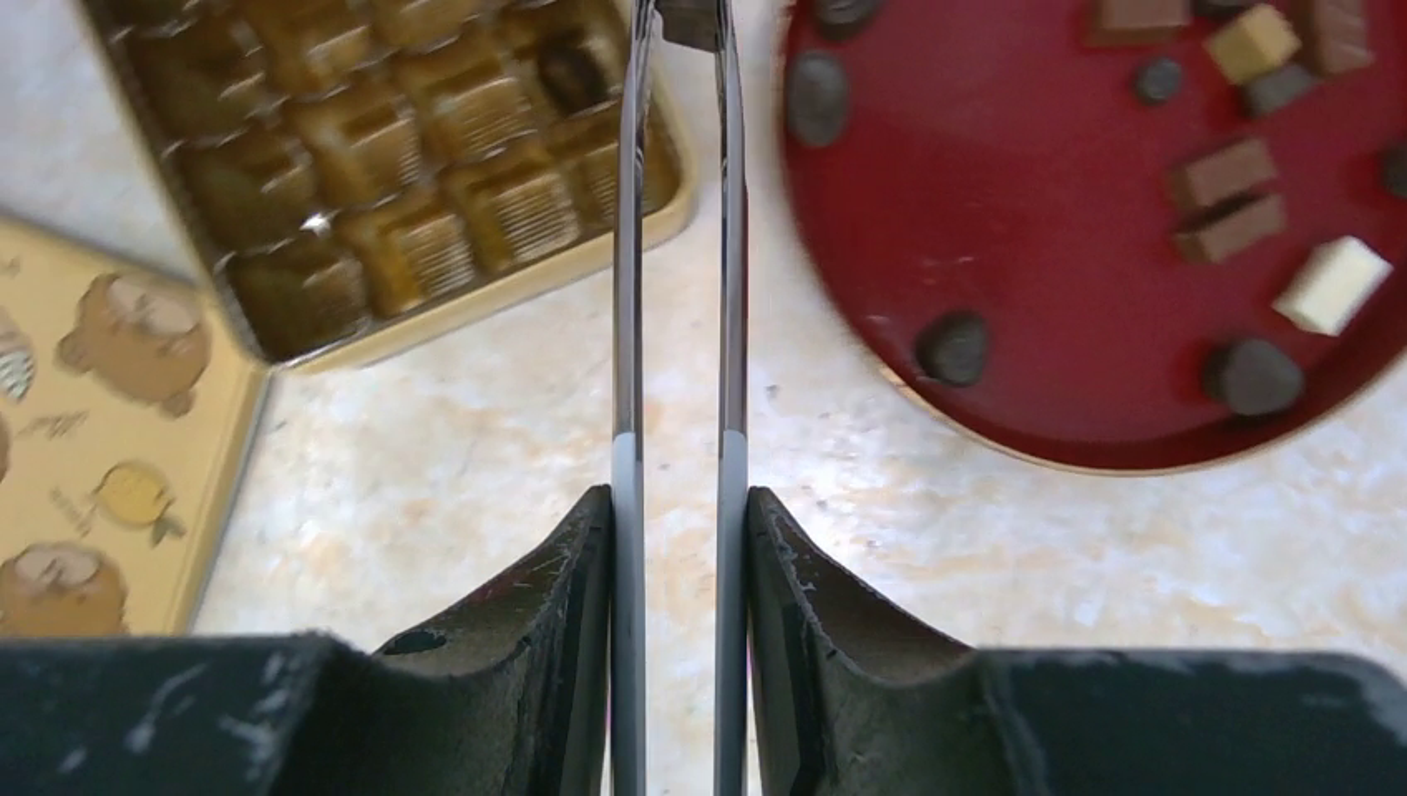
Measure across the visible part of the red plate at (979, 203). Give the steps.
Actual size ≈ 17.9 cm
Edge pixels: (1094, 50), (1094, 468)
Size in the image = 468 − 50 = 418 px
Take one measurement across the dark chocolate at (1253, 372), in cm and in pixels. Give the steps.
Actual size ≈ 3.2 cm
Edge pixels: (1253, 339), (1253, 415)
Size in the image = 415 − 339 = 76 px
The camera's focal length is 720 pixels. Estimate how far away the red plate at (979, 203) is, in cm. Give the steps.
Depth = focal length × actual size ÷ size in the image = 720 × 17.9 ÷ 418 = 30.8 cm
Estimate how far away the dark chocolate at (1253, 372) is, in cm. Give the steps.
Depth = focal length × actual size ÷ size in the image = 720 × 3.2 ÷ 76 = 30.3 cm
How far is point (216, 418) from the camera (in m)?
0.305
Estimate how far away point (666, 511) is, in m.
0.325
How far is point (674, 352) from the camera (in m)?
0.318
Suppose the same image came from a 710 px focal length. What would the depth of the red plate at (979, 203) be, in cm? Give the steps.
Depth = focal length × actual size ÷ size in the image = 710 × 17.9 ÷ 418 = 30.4 cm
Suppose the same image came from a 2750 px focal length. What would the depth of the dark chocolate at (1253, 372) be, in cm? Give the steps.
Depth = focal length × actual size ÷ size in the image = 2750 × 3.2 ÷ 76 = 115.8 cm
